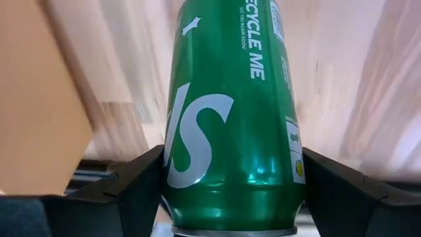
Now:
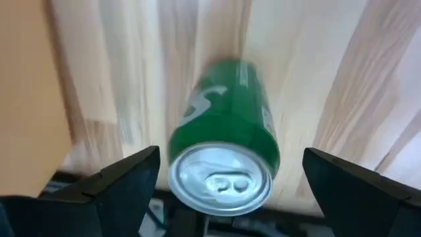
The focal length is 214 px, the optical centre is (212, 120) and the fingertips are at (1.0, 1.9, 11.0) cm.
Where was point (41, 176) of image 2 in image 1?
[65, 168]
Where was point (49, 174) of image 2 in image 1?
[73, 164]
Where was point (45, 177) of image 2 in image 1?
[70, 167]
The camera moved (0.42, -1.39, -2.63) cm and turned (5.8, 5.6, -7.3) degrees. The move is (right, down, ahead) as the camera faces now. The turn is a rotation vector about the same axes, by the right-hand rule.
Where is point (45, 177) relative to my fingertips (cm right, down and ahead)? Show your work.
Same point in image 1: (70, 167)
Lens distortion: small
With the camera's turn undone = (70, 167) rotated by (-5.8, -5.6, 7.3) degrees = (27, 173)
Shift in x = 27 - 45 = -18 px
Pixels from centre = 27 - 212 = -185 px
Depth = (focal length · move right - pixels from centre · move ahead) / shift = (214 · 0.42 - (-185) · (-2.63)) / (-18) = (89.88 - 486.55) / (-18) = -396.67 / (-18) = 22.0 cm
Right of the camera ≈ -17.4 cm
Down from the camera ≈ 6.0 cm
Offset = (right, down, depth) - fingertips = (-17.4, 6.0, 22.0) - (1.0, 1.9, 11.0) = (-18.4, 4.1, 11.0) cm
Between the fingers? no
